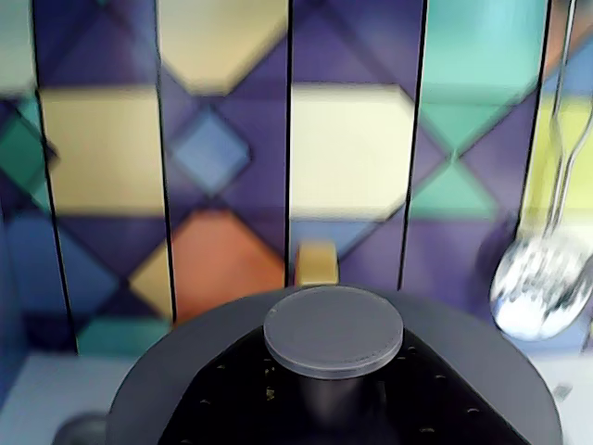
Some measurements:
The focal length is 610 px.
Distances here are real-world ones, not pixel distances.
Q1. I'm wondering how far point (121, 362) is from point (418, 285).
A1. approximately 18.7cm

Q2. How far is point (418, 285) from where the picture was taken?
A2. approximately 33.9cm

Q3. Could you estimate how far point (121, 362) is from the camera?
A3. approximately 36.8cm

